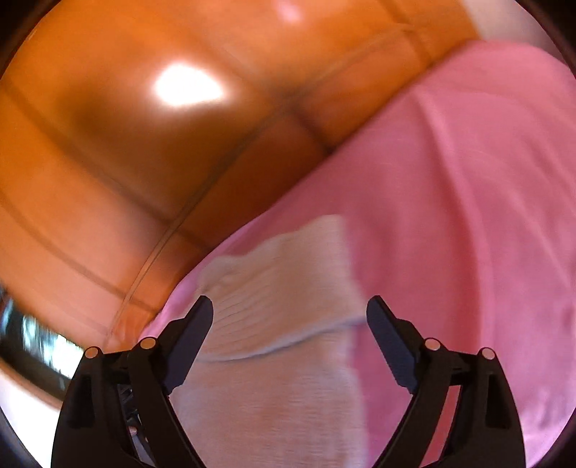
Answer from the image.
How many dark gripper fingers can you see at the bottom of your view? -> There are two dark gripper fingers.
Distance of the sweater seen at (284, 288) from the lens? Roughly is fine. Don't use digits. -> two hundred seventy millimetres
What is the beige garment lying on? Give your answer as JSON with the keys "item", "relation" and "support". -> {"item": "beige garment", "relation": "on", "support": "pink fabric"}
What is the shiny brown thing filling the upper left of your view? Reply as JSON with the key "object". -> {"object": "wooden panel, like a headboard"}
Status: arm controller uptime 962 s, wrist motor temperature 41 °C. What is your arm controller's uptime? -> 962 s
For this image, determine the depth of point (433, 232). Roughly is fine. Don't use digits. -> one hundred eighty-eight millimetres
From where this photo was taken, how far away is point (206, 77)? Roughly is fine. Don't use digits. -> three hundred forty-one millimetres
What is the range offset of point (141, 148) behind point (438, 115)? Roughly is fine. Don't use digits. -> one hundred sixty-nine millimetres
